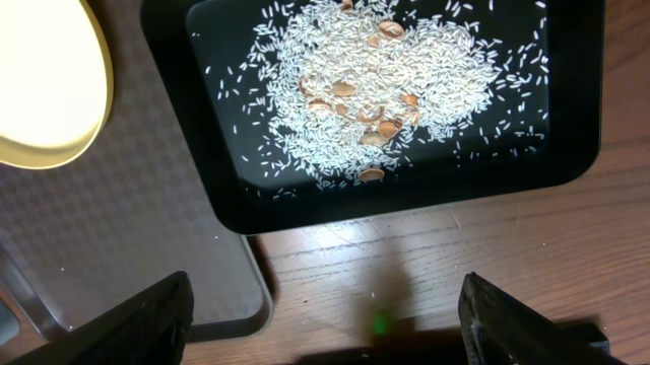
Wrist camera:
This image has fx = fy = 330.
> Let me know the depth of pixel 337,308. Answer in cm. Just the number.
33.3
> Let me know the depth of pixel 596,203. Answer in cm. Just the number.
26.0
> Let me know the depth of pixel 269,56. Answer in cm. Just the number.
24.8
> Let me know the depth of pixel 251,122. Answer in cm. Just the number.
27.0
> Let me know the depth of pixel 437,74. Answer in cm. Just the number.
23.6
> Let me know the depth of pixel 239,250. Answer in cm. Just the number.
32.0
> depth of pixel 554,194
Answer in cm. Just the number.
26.2
